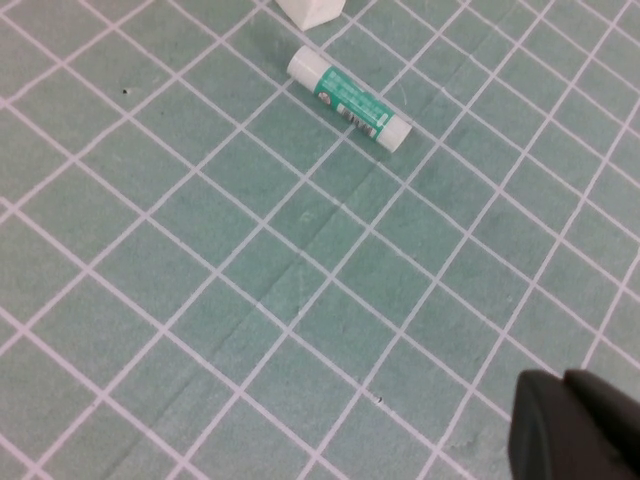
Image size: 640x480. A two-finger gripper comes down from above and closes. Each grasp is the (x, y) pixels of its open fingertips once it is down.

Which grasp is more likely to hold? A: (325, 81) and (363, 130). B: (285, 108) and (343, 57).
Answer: B

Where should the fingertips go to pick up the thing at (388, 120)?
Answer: [[316, 133], [370, 80]]

